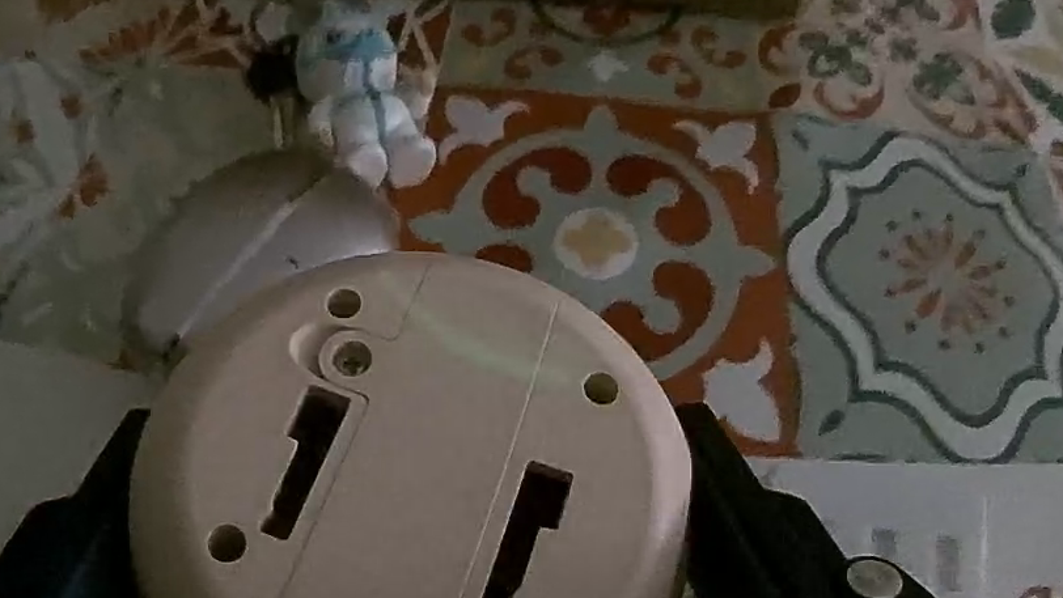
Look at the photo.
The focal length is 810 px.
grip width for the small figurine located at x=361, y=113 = 0.025 meters
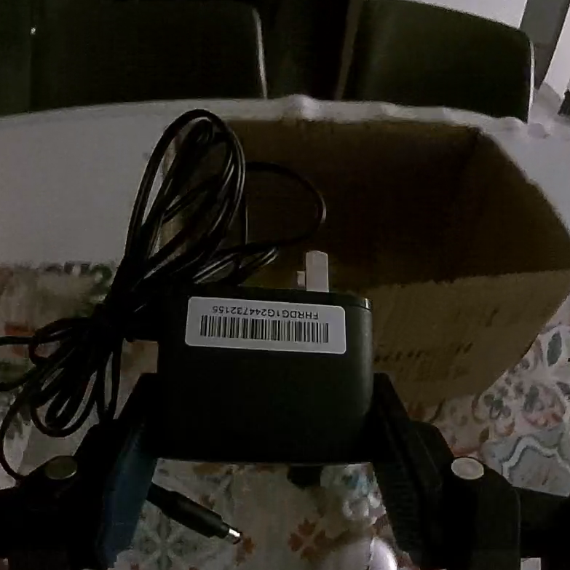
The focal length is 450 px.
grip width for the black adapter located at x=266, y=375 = 0.052 meters
